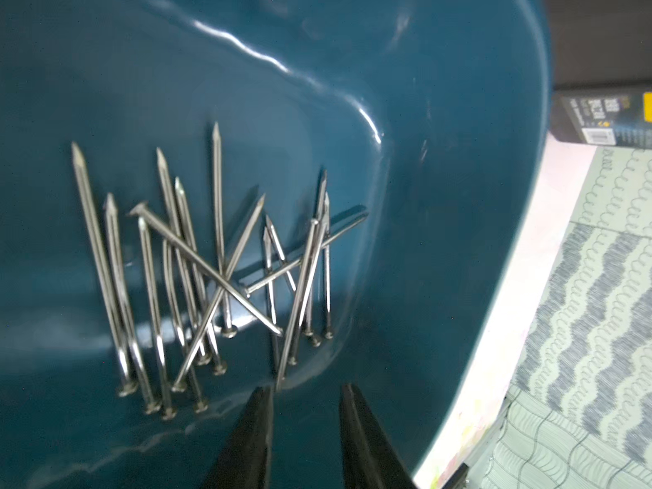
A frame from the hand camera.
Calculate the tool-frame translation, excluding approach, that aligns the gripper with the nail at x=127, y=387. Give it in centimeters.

6.0 cm left, then 0.5 cm up

